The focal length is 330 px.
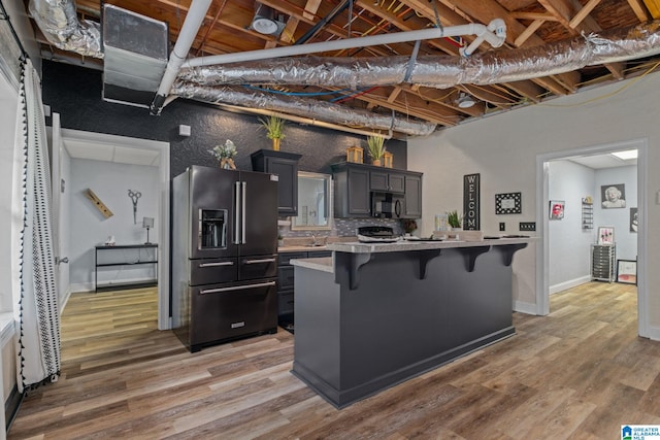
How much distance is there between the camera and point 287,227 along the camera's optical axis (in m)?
4.78

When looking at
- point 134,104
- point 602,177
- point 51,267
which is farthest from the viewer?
point 602,177

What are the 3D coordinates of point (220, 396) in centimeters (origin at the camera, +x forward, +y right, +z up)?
(238, -79, -127)

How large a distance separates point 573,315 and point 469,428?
11.0 ft

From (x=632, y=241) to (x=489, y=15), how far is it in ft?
21.3

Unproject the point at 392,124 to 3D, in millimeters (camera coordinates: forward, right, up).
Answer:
(4934, 930, 1429)

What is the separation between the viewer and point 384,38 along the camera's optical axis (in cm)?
251

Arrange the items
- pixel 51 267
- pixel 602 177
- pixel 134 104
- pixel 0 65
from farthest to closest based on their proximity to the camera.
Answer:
pixel 602 177
pixel 134 104
pixel 51 267
pixel 0 65

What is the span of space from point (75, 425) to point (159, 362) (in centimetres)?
92

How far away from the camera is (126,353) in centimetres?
315

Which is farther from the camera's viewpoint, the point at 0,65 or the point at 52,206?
the point at 52,206

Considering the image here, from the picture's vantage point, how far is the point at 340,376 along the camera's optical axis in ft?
7.40

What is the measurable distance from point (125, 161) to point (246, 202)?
4.38m

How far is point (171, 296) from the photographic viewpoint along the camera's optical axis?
388 centimetres

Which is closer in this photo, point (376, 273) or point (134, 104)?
point (376, 273)

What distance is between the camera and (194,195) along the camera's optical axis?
10.6 feet

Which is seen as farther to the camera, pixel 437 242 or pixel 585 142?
pixel 585 142

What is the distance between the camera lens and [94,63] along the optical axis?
340 centimetres

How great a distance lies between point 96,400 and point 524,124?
18.1ft

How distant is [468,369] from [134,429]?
8.11ft

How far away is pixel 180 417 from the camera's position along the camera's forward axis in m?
2.12

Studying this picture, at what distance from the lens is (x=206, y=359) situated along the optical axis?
3041mm

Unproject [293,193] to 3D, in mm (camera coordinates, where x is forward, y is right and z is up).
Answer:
(4555, -504, 369)
